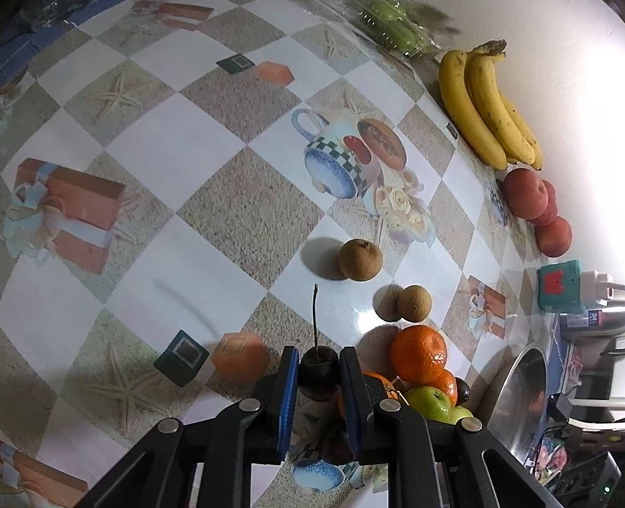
The picture puts the spot at column 141, row 290 at a depth of 11cm.
The spot at column 255, row 181 lies at roughly 15cm from the camera.
The distance separating the spot at column 475, row 165 and the spot at column 141, row 290 is roughly 35cm.
The depth gap between the spot at column 261, row 113 and the farther spot at column 522, row 272 is 13cm.
Looking at the spot at column 165, row 136 and the spot at column 475, row 165, the one further back is the spot at column 475, row 165.
A straight line from the spot at column 261, row 113 to the spot at column 255, row 181 would be 5cm long.
The spot at column 317, row 429 sits 14cm from the camera.
